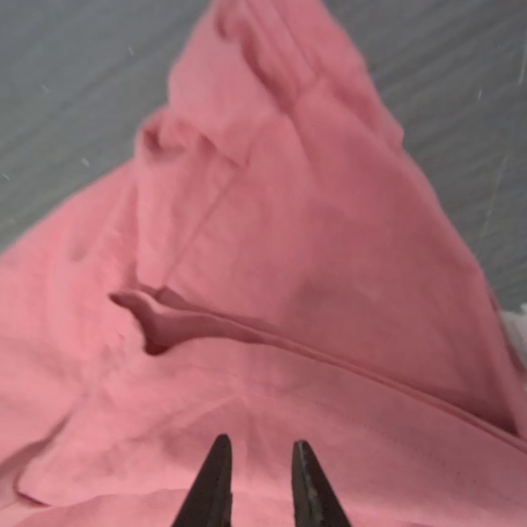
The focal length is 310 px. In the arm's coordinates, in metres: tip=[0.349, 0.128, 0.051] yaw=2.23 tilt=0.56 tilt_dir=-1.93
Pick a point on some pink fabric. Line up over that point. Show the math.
Pink fabric: at (252, 291)
Spot straight below the gripper: (282, 418)
Error right in the picture ≈ -0.014 m
Error up in the picture ≈ 0.045 m
Picture right, in the arm's axes = (cos(yaw), sin(yaw)) = (cos(2.23), sin(2.23)) = (-0.612, 0.790)
Picture up, in the arm's axes = (-sin(yaw), cos(yaw)) = (-0.790, -0.612)
Move = error right × picture right + error up × picture up = -0.014 × (-0.612, 0.790) + 0.045 × (-0.790, -0.612) = (-0.027, -0.039) m
Target = tip + move = (0.349, 0.128) + (-0.027, -0.039) = (0.322, 0.089) m
Distance to move = √((-0.027)² + (-0.039)²) = 0.047 m
Already lined up (within 0.02 m)? 0.047 ≥ 0.02, so no
